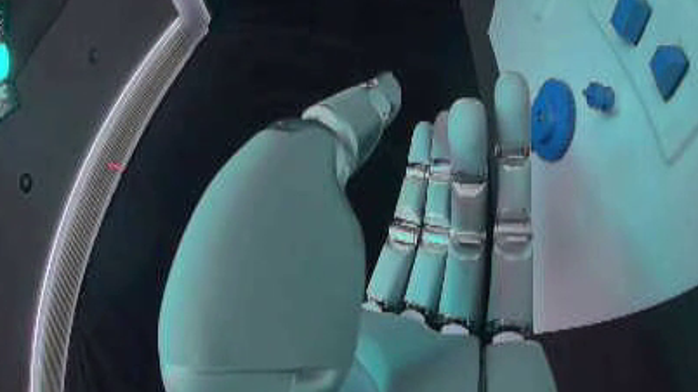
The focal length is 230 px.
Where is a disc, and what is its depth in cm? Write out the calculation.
Location: (553, 117)
Opposite edges: (553, 78), (553, 162)
Size in the image = 162 - 78 = 84 px
Real size ≈ 6.0 cm
Distance = focal length × real size / size in the image = 230 × 6.0 / 84 = 16.4 cm
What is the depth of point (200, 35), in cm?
135.9
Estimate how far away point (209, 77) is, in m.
1.173
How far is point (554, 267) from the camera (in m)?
0.152
